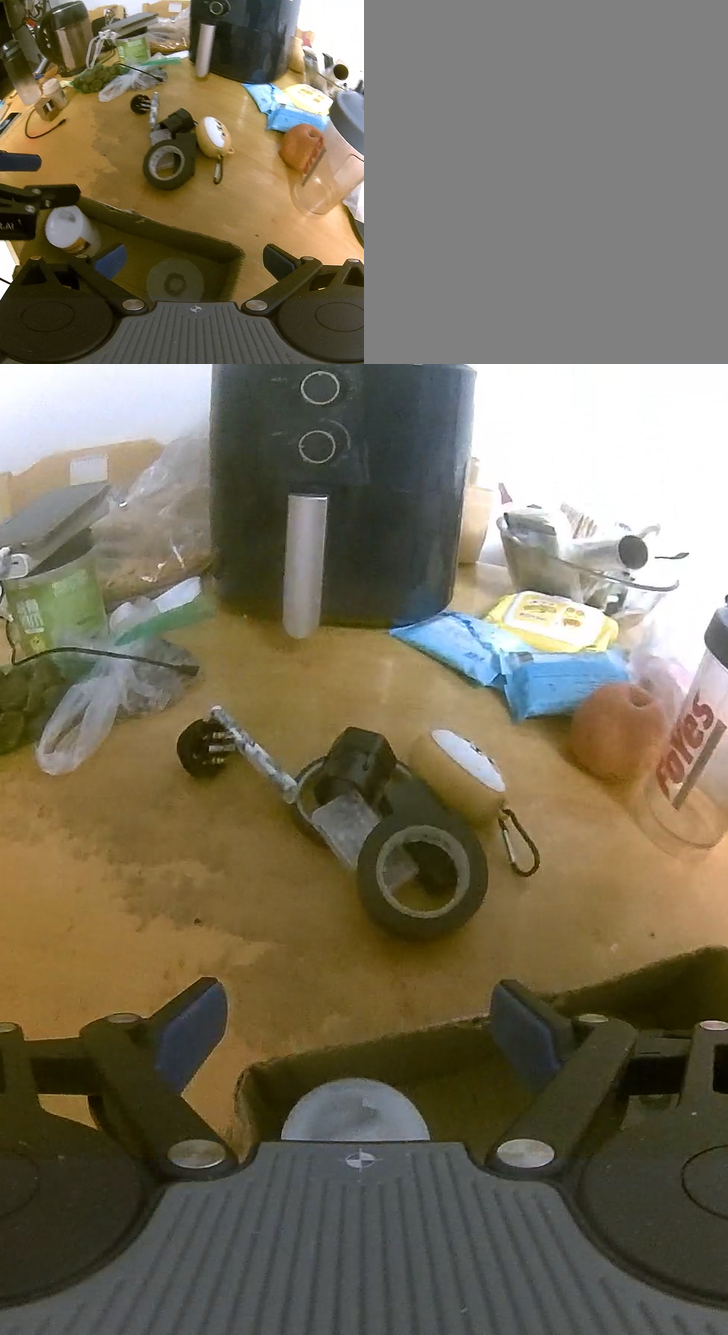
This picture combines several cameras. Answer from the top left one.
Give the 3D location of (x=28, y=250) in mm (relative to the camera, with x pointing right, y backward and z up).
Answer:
(-185, -190, -76)

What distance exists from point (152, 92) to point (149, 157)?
0.228 metres

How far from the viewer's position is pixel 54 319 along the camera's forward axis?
40 millimetres

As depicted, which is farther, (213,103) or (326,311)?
(213,103)

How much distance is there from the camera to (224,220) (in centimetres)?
27.4

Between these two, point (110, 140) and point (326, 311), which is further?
point (110, 140)

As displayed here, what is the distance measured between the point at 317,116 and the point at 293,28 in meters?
0.264

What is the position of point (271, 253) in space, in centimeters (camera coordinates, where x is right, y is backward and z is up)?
(5.3, -11.3, -4.3)

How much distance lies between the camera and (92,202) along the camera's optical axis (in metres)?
0.215

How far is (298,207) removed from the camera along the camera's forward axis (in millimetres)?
272

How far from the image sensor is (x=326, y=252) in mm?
234

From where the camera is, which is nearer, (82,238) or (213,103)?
(82,238)

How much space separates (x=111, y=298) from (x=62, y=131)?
452 mm

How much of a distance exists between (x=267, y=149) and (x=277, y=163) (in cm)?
3.2

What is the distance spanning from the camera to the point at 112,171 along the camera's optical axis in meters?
0.330

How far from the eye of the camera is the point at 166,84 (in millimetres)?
471

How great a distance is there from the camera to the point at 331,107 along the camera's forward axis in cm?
16.8

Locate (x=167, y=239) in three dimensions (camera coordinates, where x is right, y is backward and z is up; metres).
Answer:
(-0.016, -0.225, -0.063)

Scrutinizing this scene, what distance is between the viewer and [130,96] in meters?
0.452

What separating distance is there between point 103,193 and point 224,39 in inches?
16.16

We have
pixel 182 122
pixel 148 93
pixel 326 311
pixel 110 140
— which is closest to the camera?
pixel 326 311

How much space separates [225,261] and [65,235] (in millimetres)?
184

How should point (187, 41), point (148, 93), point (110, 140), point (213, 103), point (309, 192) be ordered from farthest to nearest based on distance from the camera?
1. point (187, 41)
2. point (148, 93)
3. point (213, 103)
4. point (110, 140)
5. point (309, 192)
